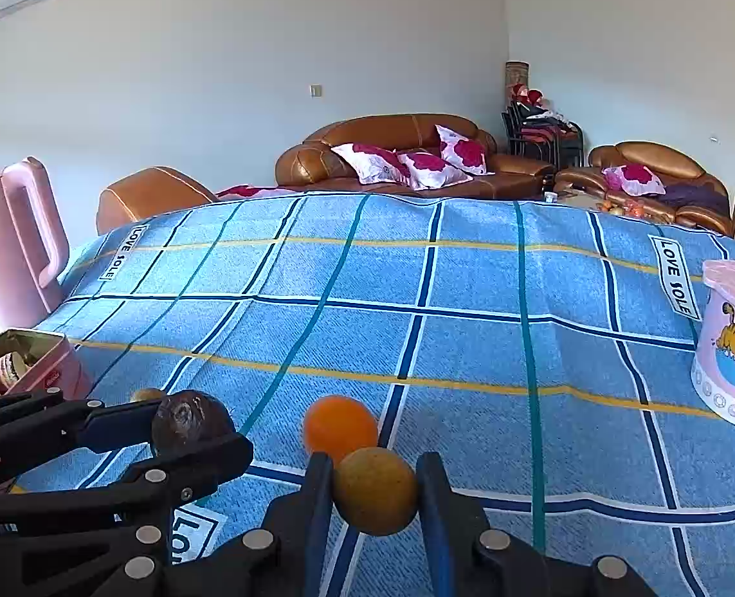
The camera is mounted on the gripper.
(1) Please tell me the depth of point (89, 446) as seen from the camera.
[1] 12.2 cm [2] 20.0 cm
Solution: 1
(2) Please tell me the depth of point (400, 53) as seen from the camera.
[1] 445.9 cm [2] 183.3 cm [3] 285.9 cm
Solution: 3
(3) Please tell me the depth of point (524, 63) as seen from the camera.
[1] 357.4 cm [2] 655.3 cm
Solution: 1
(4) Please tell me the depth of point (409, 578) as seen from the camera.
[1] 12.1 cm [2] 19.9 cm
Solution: 1
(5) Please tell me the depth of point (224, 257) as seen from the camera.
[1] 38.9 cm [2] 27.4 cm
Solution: 1
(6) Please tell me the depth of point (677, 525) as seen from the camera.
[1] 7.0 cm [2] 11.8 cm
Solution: 2
